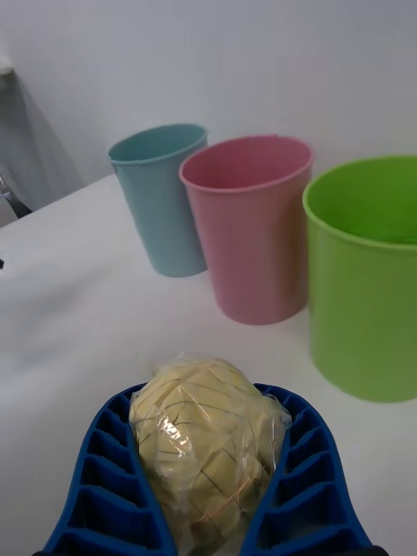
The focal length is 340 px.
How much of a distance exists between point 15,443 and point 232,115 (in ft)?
2.016

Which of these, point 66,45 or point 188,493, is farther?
point 66,45

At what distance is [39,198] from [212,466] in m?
2.173

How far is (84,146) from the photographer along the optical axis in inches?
45.53

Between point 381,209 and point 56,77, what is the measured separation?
110.0 centimetres

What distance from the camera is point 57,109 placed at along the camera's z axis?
3.810ft

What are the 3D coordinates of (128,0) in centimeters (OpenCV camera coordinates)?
(-15.2, -55.5, 66.7)

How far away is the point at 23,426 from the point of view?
0.446 meters

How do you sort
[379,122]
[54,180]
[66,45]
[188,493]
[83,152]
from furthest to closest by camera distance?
[54,180], [83,152], [66,45], [379,122], [188,493]

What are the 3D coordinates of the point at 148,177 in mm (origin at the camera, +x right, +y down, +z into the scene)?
(-82, -151, 499)

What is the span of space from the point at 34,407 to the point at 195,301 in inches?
11.09

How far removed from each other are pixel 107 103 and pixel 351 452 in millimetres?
962

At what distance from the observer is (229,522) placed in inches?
3.68

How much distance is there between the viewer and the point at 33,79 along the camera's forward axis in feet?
3.900

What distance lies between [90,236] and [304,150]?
549 mm

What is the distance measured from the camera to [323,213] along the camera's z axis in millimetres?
365

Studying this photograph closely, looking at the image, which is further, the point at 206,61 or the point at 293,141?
the point at 206,61

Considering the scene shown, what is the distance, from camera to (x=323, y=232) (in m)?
0.284

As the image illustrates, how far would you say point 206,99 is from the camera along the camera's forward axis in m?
0.645

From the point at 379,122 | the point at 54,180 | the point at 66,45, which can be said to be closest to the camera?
the point at 379,122

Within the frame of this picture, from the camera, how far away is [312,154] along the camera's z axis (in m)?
0.406

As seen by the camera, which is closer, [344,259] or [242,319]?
[344,259]

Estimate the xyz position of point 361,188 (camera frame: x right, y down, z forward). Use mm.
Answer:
(172, -100, 371)
